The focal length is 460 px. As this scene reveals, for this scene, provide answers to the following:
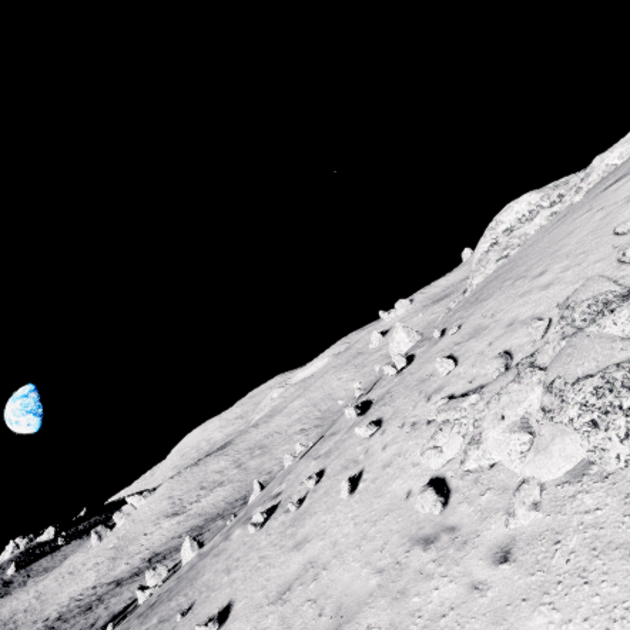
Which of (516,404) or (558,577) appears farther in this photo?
(516,404)

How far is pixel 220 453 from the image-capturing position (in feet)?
279

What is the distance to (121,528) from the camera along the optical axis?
79.8 meters

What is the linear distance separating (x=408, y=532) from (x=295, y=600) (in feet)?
8.00

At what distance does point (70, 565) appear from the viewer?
81.8 metres

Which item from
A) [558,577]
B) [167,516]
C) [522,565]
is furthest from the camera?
[167,516]

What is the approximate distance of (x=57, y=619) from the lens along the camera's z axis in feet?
186

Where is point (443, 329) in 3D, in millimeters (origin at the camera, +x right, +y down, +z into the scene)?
(4206, 436, 14371)

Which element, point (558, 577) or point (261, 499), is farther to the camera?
point (261, 499)

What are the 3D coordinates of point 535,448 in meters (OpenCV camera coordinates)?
(2.92, 1.73, 5.91)

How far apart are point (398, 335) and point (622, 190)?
21006 millimetres

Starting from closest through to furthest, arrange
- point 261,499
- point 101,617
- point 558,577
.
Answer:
point 558,577, point 261,499, point 101,617

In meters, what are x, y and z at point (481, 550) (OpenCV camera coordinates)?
(2.06, 2.84, 5.70)

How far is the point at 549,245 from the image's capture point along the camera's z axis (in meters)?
12.6

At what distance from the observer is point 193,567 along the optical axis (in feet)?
54.0

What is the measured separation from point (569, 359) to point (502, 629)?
3591 millimetres

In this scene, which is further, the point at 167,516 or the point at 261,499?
the point at 167,516

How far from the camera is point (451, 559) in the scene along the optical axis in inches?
236

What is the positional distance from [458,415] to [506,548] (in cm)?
272

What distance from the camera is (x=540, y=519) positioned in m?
5.33

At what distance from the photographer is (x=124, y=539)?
2890 inches

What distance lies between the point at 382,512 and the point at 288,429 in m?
65.2

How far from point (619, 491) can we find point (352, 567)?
4.35 metres
